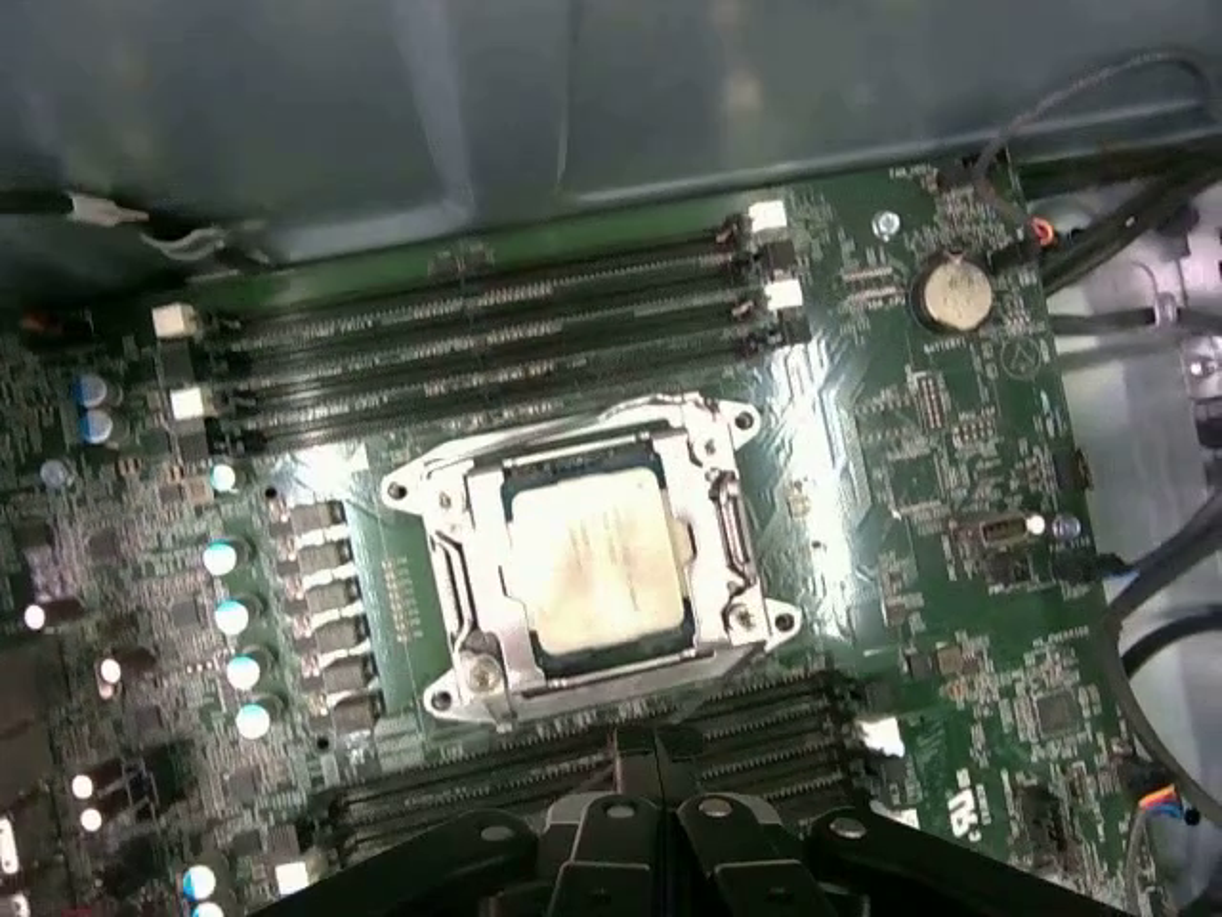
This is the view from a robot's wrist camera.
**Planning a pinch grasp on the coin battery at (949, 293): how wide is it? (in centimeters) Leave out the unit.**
2.3

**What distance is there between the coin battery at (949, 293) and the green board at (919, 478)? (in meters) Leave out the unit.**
0.052

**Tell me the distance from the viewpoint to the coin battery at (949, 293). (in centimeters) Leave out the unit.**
20.8

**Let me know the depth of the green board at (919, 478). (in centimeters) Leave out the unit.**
21.3

